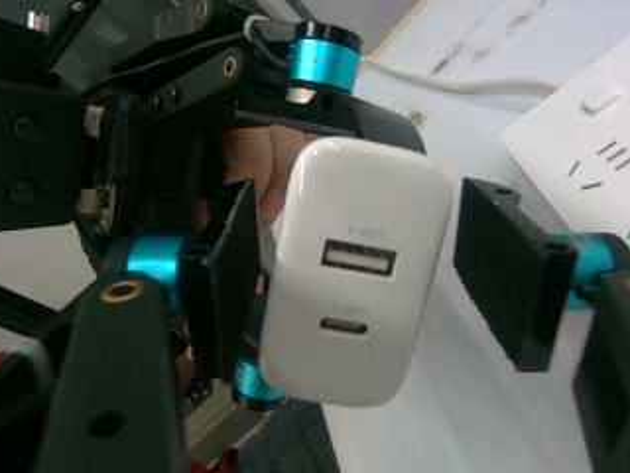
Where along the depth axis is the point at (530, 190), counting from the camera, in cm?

Approximately 22.6 cm.

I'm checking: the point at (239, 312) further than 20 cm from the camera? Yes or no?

No.

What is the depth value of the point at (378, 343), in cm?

It's 9.3 cm away.

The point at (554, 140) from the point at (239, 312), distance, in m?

Around 0.172 m.

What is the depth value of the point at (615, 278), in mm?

That's 75 mm.

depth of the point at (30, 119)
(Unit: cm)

Approximately 13.9 cm.

